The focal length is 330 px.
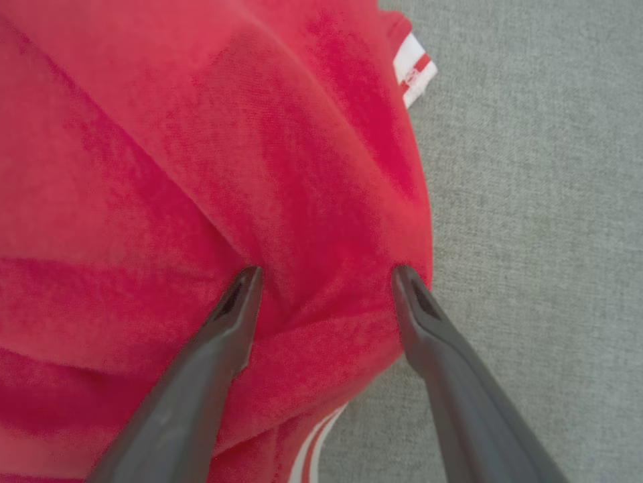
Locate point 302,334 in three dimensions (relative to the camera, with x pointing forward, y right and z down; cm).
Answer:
(9.9, -0.6, 2.8)

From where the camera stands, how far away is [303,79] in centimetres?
9.8

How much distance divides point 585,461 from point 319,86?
0.149 m

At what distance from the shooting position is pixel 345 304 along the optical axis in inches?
3.98

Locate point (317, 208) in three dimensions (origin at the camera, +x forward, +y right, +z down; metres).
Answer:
(0.100, -0.001, -0.010)

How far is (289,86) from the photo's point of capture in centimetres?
9.7

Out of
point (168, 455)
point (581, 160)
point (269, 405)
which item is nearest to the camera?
point (168, 455)

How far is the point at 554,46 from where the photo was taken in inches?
4.94

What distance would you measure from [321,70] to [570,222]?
0.333ft

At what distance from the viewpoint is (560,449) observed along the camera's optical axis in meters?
0.100

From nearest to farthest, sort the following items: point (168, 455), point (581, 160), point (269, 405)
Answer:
point (168, 455), point (269, 405), point (581, 160)

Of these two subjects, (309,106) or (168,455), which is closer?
(168,455)

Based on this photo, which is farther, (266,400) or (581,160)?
(581,160)

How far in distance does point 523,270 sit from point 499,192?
2.8 cm

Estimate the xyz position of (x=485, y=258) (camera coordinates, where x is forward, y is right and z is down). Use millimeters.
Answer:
(109, 56, 6)

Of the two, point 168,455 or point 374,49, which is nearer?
point 168,455

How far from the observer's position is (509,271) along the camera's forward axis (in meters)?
0.108

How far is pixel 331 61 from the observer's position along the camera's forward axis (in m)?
0.105

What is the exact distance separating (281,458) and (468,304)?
75mm

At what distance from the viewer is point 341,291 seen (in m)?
0.101

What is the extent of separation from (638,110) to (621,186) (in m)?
0.037

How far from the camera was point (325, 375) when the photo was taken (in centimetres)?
9.6

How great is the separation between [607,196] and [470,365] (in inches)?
3.87
